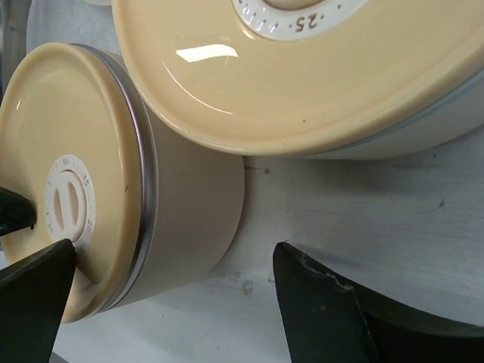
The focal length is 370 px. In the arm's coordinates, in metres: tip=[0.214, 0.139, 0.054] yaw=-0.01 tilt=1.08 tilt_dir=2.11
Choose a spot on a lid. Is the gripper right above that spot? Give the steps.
Lid: pixel (66, 148)
Where the gripper would land: (173, 251)
Error right in the image: about -0.030 m
Error up in the image: about 0.041 m
Image right, in the arm's axes = (cos(yaw), sin(yaw)) = (cos(-0.01), sin(-0.01)) = (1.000, -0.010)
Image up, in the arm's axes = (-sin(yaw), cos(yaw)) = (0.010, 1.000)
Move = error right * image right + error up * image up = -0.030 * (1.000, -0.010) + 0.041 * (0.010, 1.000) = (-0.030, 0.041) m
Goal = tip + move = (0.214, 0.139) + (-0.030, 0.041) = (0.184, 0.180) m
Distance to move = sqrt((-0.030)^2 + 0.041^2) = 0.051 m
Lined up (within 0.02 m)? 0.051 >= 0.02, so no
